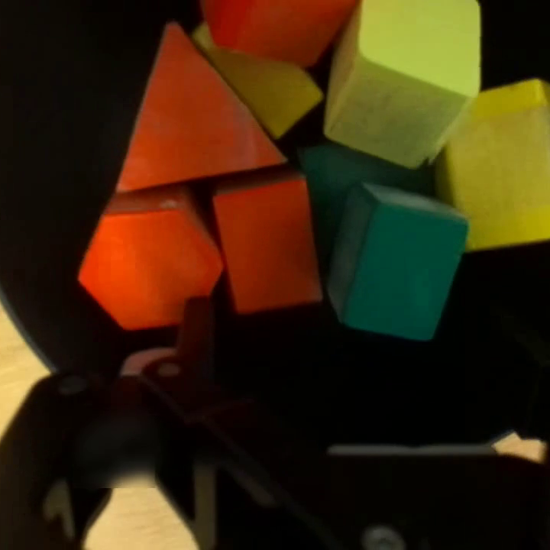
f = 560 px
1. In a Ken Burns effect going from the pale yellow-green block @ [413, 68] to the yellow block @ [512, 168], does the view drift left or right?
right
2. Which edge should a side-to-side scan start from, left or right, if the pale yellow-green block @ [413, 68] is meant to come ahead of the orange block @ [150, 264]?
right
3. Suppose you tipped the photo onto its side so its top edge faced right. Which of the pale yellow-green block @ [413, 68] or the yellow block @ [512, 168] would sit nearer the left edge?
the yellow block
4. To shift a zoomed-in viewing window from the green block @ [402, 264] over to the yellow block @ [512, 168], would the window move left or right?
right
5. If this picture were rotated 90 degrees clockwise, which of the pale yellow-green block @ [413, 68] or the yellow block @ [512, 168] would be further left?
the yellow block
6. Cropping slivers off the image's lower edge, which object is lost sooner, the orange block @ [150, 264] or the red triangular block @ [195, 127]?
the orange block
